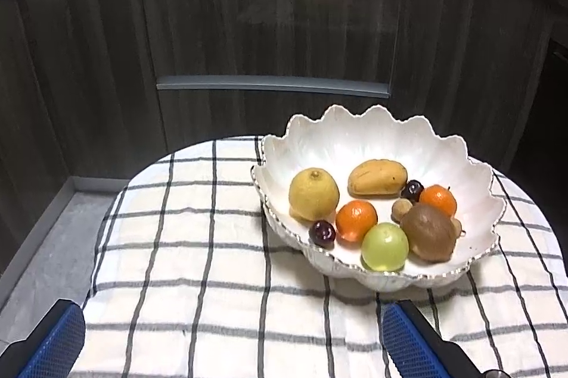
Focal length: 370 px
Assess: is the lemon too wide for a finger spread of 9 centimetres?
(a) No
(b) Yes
(a) No
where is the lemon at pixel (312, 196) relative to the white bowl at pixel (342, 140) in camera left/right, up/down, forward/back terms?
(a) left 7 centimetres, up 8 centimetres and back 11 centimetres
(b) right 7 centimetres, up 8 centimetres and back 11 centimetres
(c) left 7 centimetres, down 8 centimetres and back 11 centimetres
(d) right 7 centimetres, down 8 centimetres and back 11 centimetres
(c) left 7 centimetres, down 8 centimetres and back 11 centimetres
